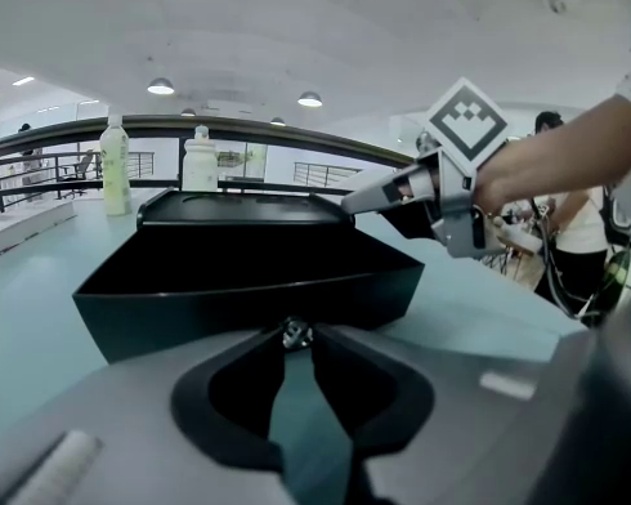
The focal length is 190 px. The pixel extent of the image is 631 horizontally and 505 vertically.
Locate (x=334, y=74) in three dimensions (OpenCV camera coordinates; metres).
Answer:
(0.576, -4.344, 3.642)

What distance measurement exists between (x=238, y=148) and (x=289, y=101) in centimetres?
283.0

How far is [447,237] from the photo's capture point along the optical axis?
0.19m

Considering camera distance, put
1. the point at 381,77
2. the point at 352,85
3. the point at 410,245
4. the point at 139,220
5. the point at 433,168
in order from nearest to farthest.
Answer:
1. the point at 139,220
2. the point at 433,168
3. the point at 410,245
4. the point at 381,77
5. the point at 352,85

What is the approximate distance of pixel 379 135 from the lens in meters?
3.97

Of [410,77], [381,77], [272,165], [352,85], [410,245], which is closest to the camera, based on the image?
[410,245]

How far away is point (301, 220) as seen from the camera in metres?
0.22

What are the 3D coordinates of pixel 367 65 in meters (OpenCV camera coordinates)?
(1.318, -4.186, 3.212)

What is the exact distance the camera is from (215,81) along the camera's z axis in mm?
3733

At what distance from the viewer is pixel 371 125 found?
4.03 metres

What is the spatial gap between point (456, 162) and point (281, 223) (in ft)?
0.60

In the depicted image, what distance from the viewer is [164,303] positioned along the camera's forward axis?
3.94 inches

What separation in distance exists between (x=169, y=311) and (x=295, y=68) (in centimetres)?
556.0

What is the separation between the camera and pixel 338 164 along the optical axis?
5.50 meters

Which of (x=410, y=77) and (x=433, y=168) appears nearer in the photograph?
(x=433, y=168)

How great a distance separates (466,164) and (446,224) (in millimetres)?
63

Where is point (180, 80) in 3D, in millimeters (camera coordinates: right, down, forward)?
(-3605, -4665, 3330)

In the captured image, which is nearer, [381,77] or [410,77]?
[410,77]

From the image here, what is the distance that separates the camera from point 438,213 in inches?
7.95

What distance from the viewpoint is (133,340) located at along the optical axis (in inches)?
4.00

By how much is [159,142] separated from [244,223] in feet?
26.07

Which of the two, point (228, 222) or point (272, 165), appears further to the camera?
point (272, 165)

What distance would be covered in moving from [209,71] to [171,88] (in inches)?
75.62
